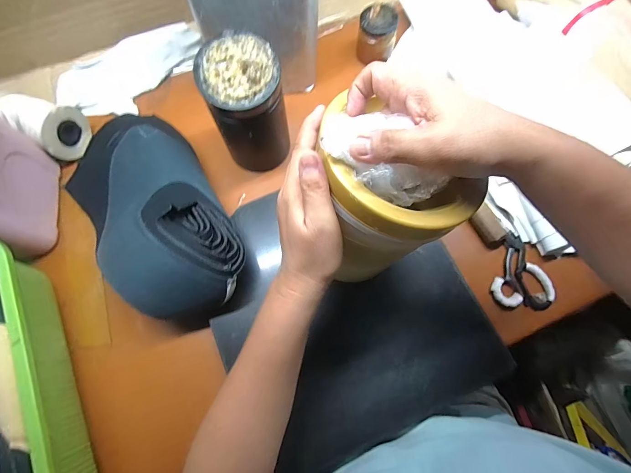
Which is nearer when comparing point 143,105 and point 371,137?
point 371,137

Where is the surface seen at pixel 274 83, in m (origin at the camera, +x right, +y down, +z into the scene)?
(-0.046, -0.169, 0.341)

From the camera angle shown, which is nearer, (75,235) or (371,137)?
(371,137)

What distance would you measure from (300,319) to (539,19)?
0.566 metres

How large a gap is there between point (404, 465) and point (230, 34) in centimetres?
47.0

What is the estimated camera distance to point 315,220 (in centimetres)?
23.1

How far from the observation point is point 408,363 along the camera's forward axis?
36.8 cm

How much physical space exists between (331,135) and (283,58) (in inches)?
11.27

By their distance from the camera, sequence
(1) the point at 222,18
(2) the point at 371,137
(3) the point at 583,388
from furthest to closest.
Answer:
(3) the point at 583,388 → (1) the point at 222,18 → (2) the point at 371,137

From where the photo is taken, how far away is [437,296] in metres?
0.386

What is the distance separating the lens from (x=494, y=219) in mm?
419

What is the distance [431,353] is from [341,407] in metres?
0.123

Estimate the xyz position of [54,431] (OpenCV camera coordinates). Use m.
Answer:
(-0.247, 0.185, 0.293)

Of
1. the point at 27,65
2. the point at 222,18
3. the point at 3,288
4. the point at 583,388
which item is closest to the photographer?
the point at 3,288

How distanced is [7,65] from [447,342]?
723 millimetres

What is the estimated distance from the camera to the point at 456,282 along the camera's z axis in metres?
0.391

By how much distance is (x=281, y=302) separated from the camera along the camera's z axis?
255 millimetres

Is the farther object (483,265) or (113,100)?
(113,100)

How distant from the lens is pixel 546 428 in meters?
0.609

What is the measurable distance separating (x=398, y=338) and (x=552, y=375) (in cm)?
59.9

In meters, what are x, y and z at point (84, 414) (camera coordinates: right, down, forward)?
(-0.269, 0.207, 0.359)

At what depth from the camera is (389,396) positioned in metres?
0.358
